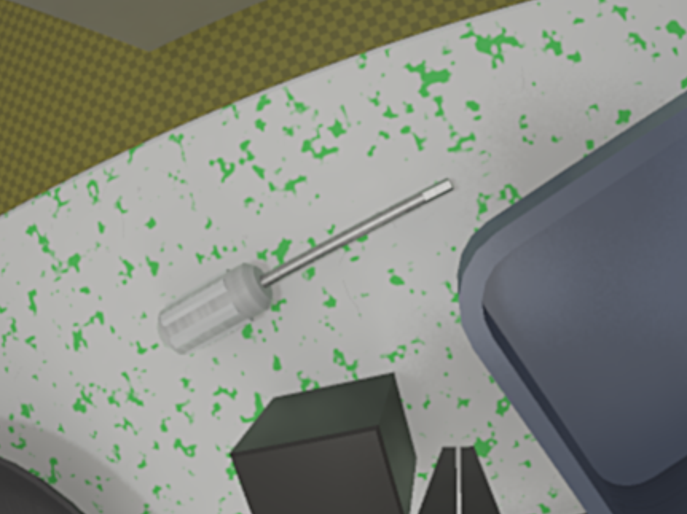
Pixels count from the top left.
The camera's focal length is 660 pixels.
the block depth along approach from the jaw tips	2.8 cm.
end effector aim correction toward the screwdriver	6.9 cm left, 2.9 cm up.
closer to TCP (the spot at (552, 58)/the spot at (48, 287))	The spot at (552, 58).
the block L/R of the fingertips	Left.
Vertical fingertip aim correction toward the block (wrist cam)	Down.
